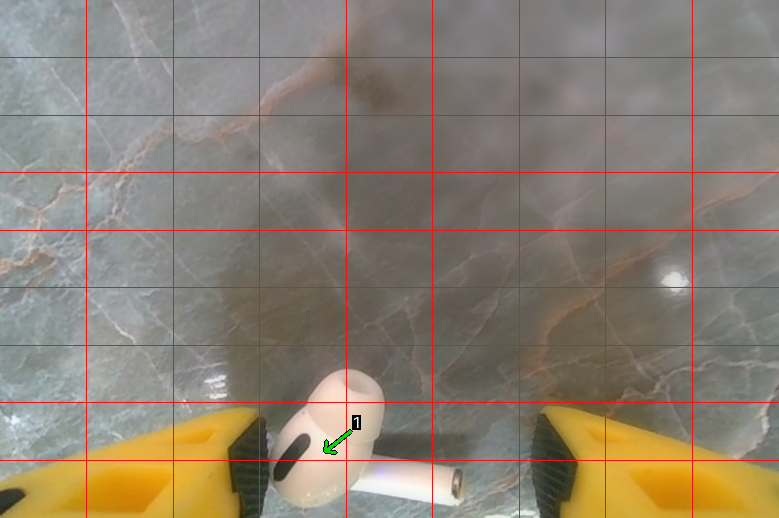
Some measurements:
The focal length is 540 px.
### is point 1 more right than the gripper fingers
no

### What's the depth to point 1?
Point 1 sits about 3.4 in away.

